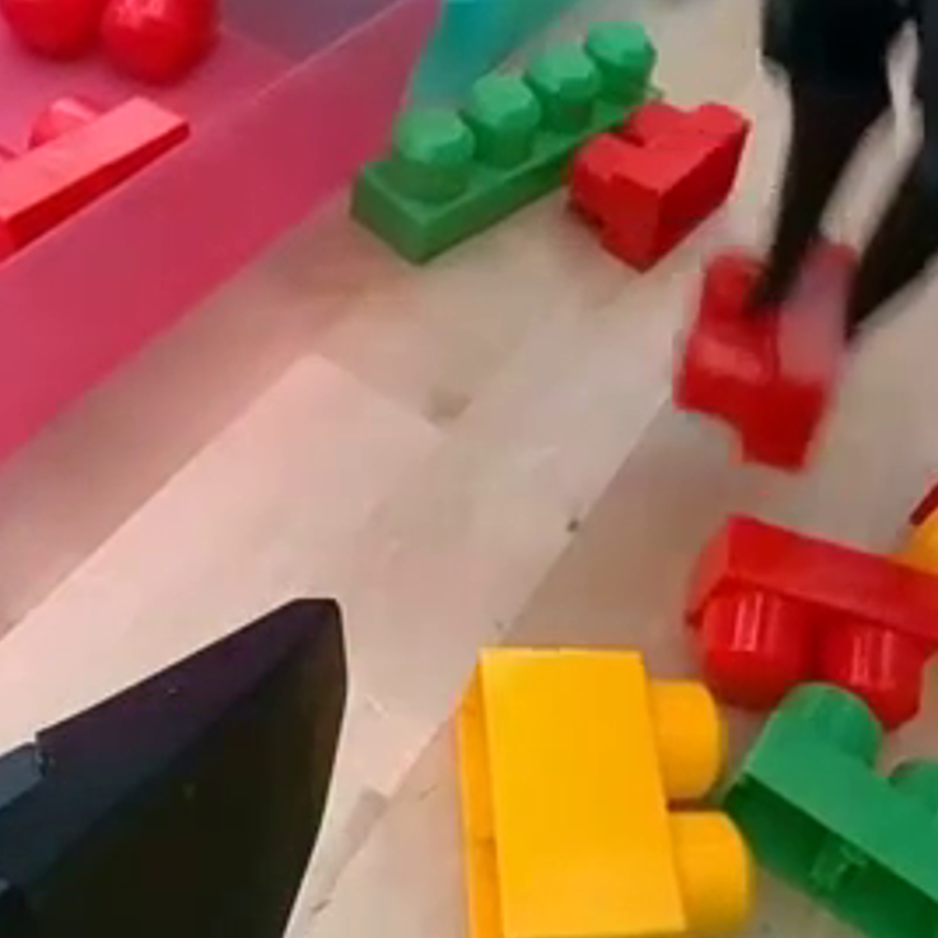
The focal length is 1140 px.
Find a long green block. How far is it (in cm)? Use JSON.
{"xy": [474, 159], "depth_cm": 36.9}
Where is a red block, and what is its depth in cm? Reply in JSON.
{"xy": [810, 610], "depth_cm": 28.9}
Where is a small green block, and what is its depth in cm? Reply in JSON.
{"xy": [862, 838], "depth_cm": 25.3}
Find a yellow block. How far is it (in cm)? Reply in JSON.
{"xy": [607, 876], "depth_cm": 23.4}
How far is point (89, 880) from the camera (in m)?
0.068
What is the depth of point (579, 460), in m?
0.335
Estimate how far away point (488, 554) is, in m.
0.308
